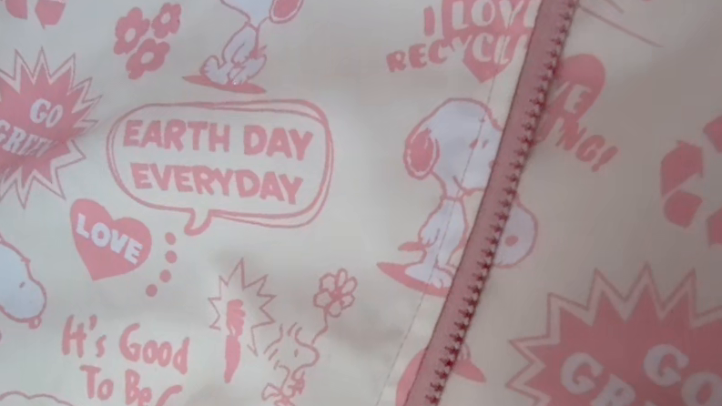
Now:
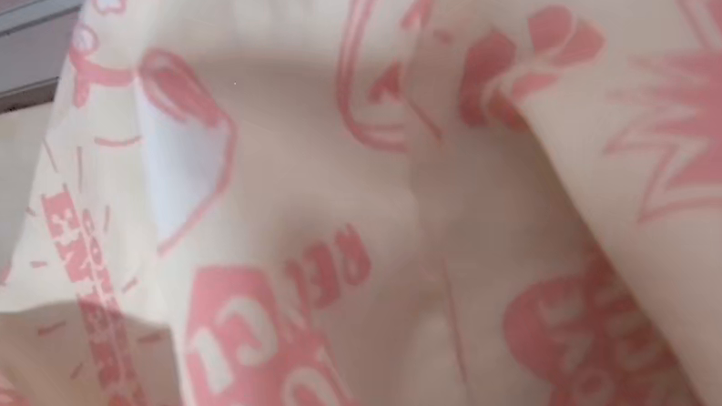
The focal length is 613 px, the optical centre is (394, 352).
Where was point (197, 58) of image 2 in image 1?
out of view
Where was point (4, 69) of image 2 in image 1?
out of view
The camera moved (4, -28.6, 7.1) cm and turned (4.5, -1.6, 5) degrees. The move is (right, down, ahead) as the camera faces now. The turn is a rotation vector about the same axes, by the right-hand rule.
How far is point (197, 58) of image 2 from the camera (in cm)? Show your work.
Same point in image 1: out of view, so can't triangulate
Depth by eye ≈ 10.6 cm
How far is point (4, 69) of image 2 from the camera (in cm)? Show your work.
Same point in image 1: out of view, so can't triangulate
Depth by eye ≈ 20.2 cm
